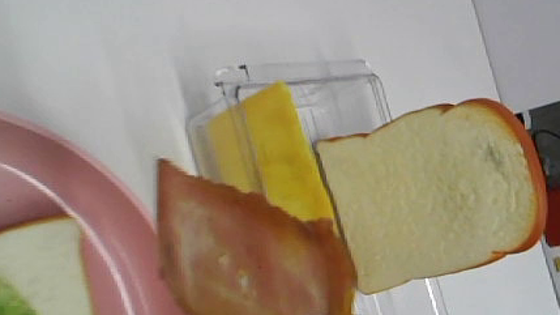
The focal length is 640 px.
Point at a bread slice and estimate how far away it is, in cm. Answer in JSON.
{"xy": [439, 191], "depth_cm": 38.3}
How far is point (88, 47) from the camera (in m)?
0.324
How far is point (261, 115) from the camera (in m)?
0.314
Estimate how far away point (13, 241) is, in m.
0.255
